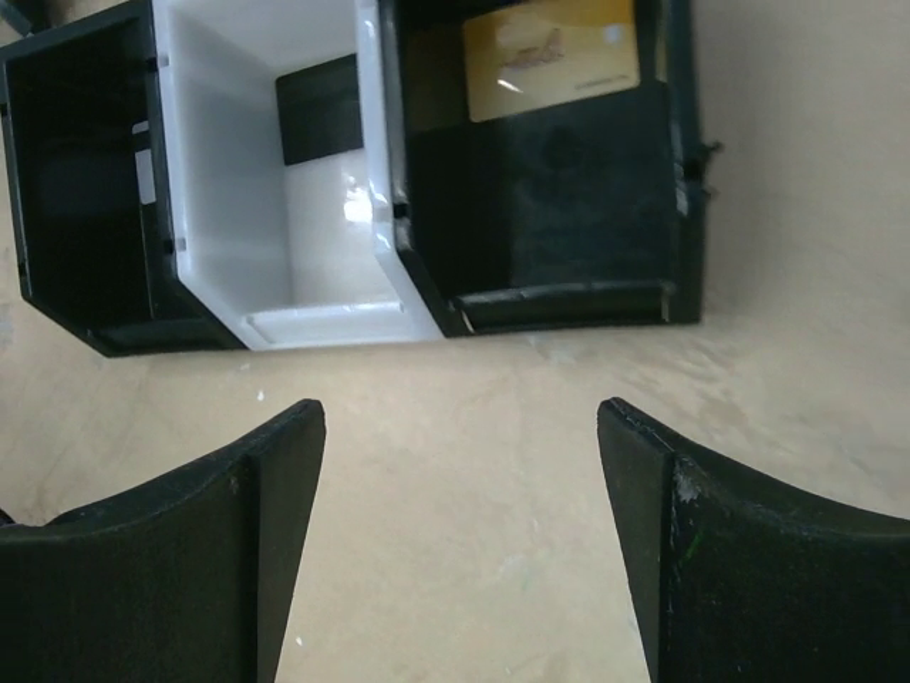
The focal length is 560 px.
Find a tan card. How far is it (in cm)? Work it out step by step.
Location: (535, 53)
Opposite edges: (466, 69), (634, 33)
Size in the image = √((634 - 466)² + (69 - 33)²) = 172 px
True size ≈ 8.6 cm
Depth = focal length · true size / size in the image = 560 · 8.6 / 172 = 28.0 cm
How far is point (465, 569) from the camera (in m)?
0.32
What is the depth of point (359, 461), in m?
0.34
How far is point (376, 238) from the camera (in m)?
0.24
